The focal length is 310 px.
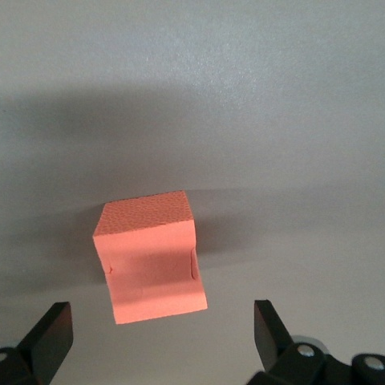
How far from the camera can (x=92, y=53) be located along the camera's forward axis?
19.3 cm

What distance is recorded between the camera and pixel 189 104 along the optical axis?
0.209 metres

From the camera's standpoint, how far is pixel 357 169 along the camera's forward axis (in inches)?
9.30

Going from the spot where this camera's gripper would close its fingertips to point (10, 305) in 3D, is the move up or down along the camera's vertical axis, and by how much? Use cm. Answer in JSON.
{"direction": "down", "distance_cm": 3.0}

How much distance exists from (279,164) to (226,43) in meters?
0.091

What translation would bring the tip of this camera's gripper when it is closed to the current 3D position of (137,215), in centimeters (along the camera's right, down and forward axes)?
(-2.0, -4.6, 3.4)

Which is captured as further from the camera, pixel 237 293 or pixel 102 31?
pixel 237 293

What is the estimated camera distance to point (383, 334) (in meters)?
0.290

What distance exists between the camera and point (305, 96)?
0.216 meters

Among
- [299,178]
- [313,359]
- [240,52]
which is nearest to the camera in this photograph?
[313,359]

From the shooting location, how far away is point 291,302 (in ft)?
0.880

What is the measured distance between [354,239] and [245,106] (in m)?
0.143

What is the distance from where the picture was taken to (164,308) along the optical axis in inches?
7.55

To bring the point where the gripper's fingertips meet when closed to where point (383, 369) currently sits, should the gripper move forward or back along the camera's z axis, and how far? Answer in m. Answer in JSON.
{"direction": "back", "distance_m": 0.070}

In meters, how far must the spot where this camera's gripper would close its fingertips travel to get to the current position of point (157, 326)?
0.114

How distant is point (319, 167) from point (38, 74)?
205 millimetres

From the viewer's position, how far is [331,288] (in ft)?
0.880

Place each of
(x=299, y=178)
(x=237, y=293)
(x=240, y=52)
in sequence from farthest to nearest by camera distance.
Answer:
(x=237, y=293) > (x=299, y=178) > (x=240, y=52)

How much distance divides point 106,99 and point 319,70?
0.472 feet

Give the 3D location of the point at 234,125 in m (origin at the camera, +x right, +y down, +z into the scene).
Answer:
(0.029, -0.046, 0.217)

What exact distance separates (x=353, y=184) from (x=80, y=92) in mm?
209

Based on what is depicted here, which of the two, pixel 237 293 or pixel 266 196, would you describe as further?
pixel 237 293

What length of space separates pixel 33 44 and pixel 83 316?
20.4cm

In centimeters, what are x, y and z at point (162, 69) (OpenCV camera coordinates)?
(-2.0, -8.0, 20.0)

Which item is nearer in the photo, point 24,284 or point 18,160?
point 18,160

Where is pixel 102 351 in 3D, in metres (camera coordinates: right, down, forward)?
(-0.078, 0.137, 0.263)

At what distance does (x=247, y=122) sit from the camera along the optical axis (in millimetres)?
217
